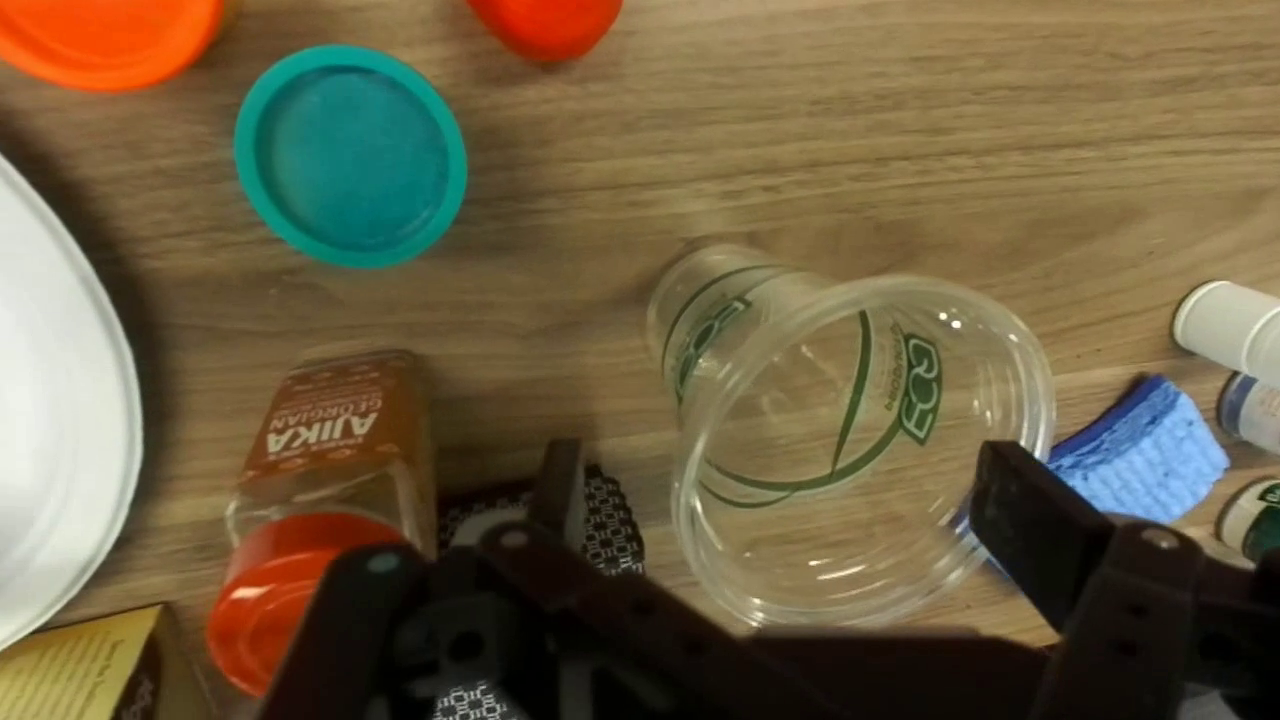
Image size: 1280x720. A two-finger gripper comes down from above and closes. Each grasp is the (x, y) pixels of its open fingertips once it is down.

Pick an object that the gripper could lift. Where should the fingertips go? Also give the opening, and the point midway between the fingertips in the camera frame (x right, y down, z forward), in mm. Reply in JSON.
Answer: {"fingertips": [[233, 54], [482, 223]], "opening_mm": 73, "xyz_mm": [-74, -59, 198]}

